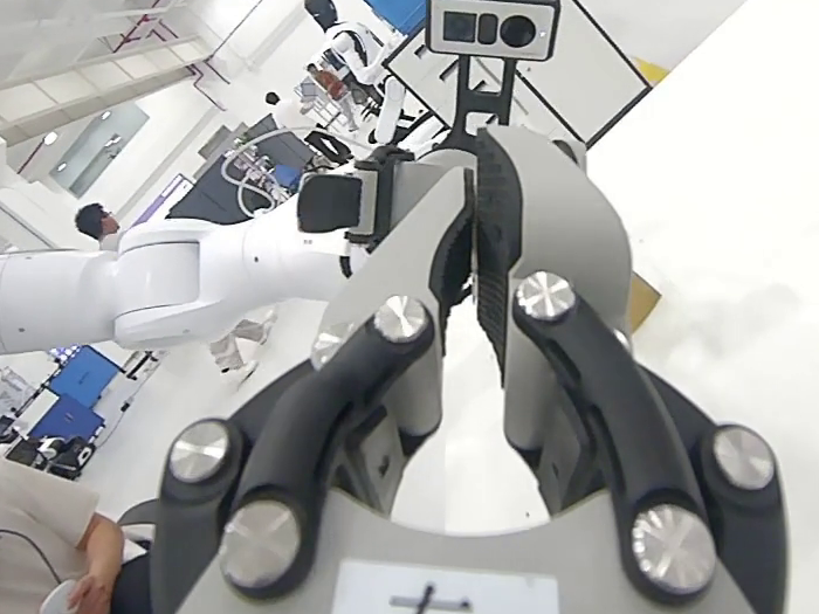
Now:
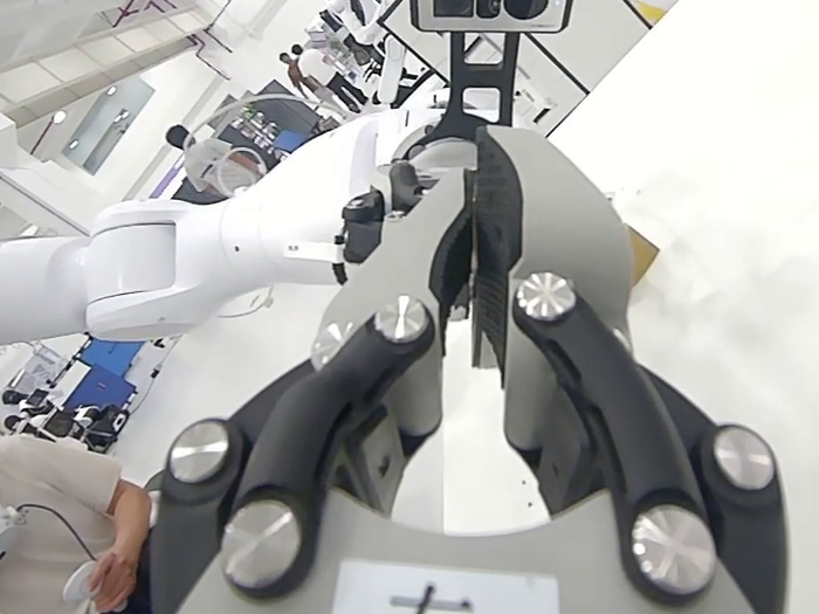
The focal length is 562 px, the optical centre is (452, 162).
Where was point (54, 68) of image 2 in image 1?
[51, 89]
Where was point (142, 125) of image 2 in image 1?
[133, 151]
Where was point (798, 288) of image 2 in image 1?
[790, 333]
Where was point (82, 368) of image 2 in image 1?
[50, 397]
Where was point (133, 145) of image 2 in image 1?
[123, 170]
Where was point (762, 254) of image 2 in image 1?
[756, 301]
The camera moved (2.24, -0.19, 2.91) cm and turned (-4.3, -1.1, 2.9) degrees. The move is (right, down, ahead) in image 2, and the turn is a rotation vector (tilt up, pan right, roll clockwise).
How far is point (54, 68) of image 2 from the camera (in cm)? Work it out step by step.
In image 1: (51, 89)
Lens distortion: too large to triangulate
Depth ≈ 536.3 cm
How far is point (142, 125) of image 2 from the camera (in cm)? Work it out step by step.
In image 1: (133, 151)
Lens distortion: too large to triangulate
Depth ≈ 577.1 cm
